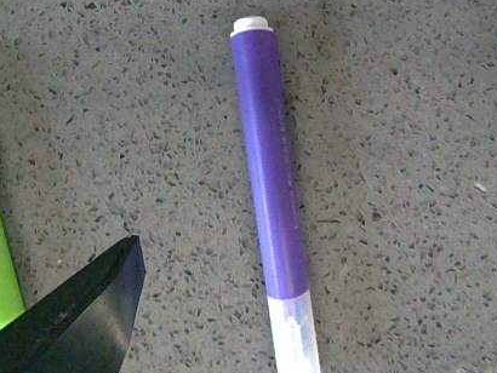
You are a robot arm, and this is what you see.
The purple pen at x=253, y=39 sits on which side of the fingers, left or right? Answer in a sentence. Relative to the end effector, the purple pen at x=253, y=39 falls on the left.
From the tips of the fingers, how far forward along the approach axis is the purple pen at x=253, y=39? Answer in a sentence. Counting only the direction the gripper points, the purple pen at x=253, y=39 is ahead of the jaw tips by 85mm.
